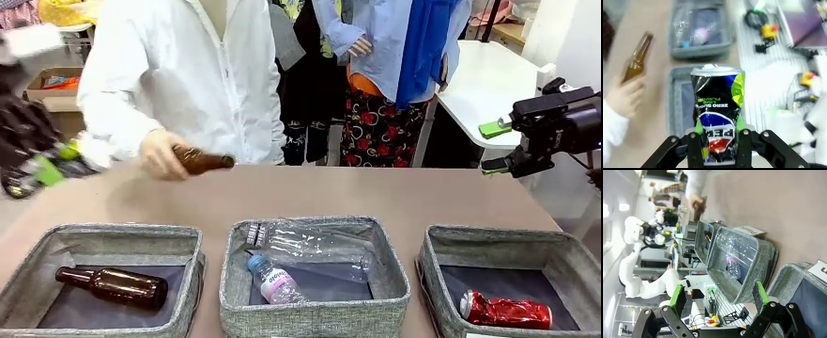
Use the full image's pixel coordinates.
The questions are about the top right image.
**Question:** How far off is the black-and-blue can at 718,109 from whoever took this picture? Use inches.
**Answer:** Maybe 4.6 inches.

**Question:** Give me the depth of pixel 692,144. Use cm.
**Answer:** It's roughly 9.6 centimeters from the lens.

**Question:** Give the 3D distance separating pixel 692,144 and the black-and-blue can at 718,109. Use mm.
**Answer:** 41 millimeters or so.

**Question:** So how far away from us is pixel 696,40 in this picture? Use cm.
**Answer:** Somewhere near 45.6 centimeters.

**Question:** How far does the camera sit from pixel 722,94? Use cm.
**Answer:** About 11.4 centimeters from the camera.

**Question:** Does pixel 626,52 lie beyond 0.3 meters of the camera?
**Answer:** yep

